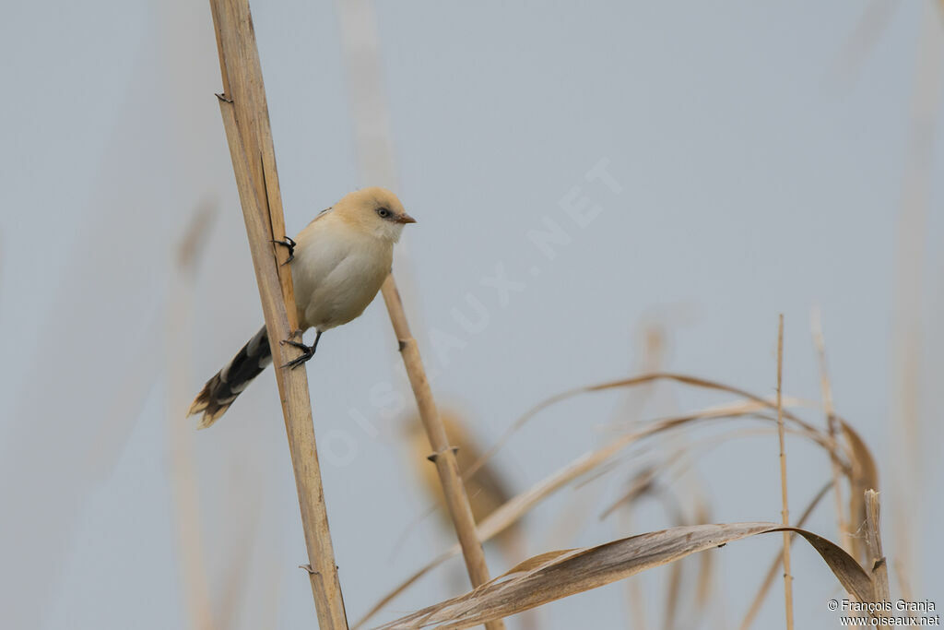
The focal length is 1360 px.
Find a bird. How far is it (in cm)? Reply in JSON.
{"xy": [319, 286], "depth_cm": 53.2}
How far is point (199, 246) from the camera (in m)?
0.468
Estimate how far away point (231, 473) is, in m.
0.467
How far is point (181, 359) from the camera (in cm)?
46.2
